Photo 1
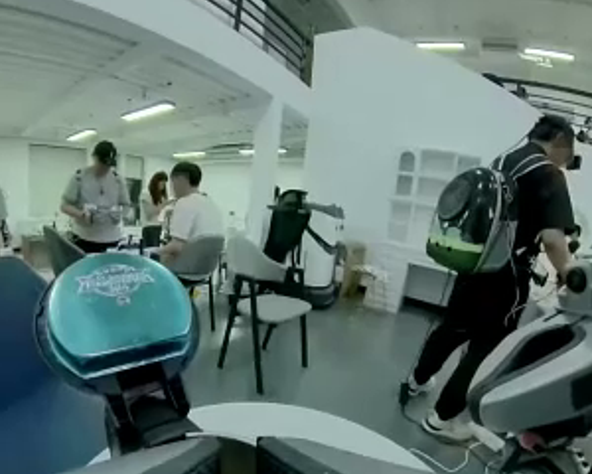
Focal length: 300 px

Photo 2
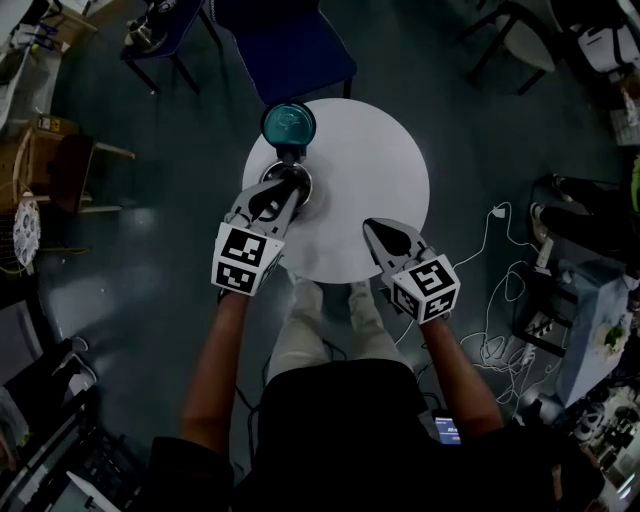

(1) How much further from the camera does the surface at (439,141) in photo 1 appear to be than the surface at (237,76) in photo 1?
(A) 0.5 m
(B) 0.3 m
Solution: (A) 0.5 m
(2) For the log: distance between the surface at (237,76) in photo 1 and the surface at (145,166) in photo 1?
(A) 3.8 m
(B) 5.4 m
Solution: (A) 3.8 m
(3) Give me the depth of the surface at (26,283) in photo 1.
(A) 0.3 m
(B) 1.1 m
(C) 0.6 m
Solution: (C) 0.6 m
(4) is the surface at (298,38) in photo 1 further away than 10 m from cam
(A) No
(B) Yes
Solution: (A) No
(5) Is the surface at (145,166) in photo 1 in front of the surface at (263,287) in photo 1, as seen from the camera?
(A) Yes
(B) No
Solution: (B) No
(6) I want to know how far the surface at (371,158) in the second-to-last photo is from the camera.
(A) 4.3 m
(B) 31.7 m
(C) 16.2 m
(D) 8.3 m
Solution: (A) 4.3 m
